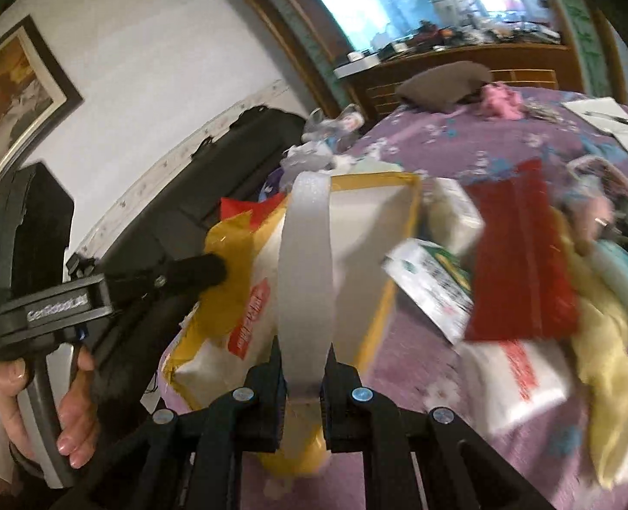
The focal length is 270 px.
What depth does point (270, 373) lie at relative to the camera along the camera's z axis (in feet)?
0.285

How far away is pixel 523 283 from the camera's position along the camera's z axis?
127mm

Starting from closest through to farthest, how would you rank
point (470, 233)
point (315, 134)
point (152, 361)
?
point (470, 233) < point (152, 361) < point (315, 134)

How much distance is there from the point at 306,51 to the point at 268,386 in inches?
69.10

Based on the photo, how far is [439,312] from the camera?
16.1cm

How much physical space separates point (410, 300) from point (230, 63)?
5.539 feet

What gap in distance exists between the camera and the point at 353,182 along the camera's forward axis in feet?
0.984

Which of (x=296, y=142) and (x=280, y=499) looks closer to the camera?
(x=280, y=499)

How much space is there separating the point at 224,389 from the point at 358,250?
187 mm

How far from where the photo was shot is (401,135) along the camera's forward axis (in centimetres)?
42.4

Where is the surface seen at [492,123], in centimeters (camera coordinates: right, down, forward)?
(29.7, -22.4, 32.9)

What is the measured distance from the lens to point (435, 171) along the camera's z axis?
31.5 centimetres

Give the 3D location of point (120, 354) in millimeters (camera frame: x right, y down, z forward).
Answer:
(-792, 395, 825)

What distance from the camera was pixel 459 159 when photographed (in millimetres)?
309

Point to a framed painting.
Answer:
(1, 95)

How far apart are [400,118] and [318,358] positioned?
555 millimetres

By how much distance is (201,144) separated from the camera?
3.995ft

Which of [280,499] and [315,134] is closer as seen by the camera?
[280,499]
